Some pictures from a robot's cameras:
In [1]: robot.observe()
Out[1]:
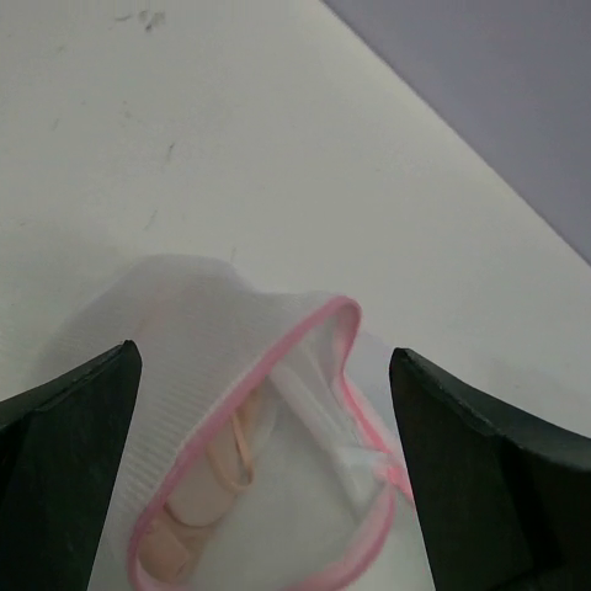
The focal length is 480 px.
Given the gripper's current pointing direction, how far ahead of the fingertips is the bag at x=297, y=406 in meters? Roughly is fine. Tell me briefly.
0.05 meters along the approach axis.
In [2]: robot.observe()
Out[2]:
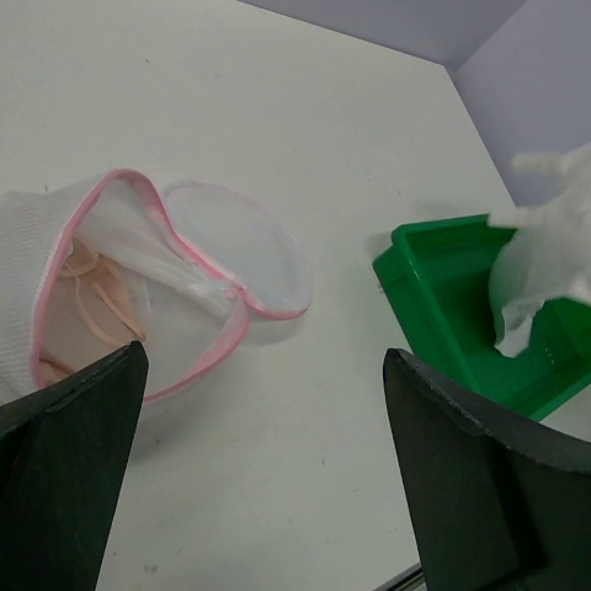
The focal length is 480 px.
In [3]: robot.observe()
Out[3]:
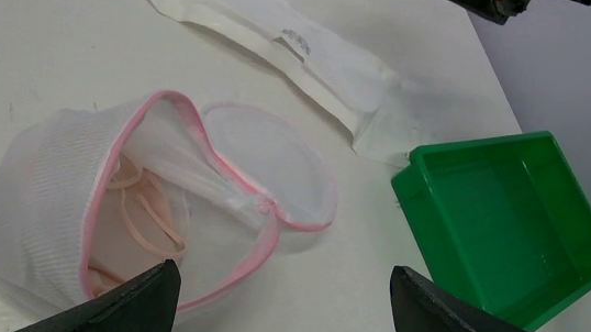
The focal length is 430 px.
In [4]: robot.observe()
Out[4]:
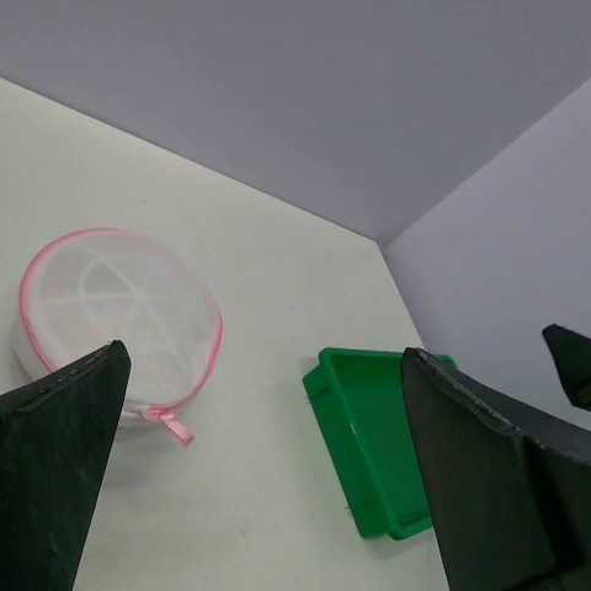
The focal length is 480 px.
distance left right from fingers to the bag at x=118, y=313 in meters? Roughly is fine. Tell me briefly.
0.12 meters left, approximately.
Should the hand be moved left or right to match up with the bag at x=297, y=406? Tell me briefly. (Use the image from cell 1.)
The answer is right.
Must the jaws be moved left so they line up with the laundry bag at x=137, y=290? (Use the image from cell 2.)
yes
